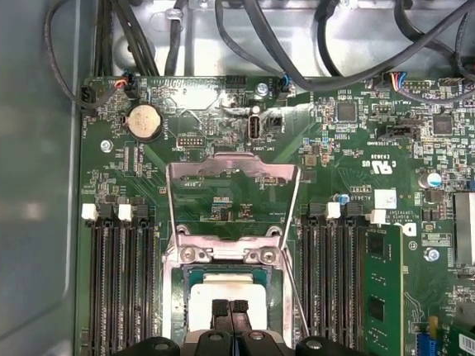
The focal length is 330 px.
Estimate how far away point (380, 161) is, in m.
0.196
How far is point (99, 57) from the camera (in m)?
0.216
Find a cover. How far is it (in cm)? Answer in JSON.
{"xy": [235, 161], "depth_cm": 19.6}
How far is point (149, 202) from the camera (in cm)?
19.7
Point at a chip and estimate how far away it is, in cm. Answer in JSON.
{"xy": [225, 290], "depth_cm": 18.1}
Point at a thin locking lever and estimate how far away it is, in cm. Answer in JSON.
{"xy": [299, 306], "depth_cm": 19.0}
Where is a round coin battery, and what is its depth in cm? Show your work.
Position in the image: (145, 121)
Opposite edges: (130, 108), (158, 136)
Span in pixels = √((158 − 130)² + (136 − 108)²) = 40 px
Physical span ≈ 2.4 cm
Depth = focal length × physical span ÷ span in pixels = 330 × 2.4 ÷ 40 = 19.8 cm
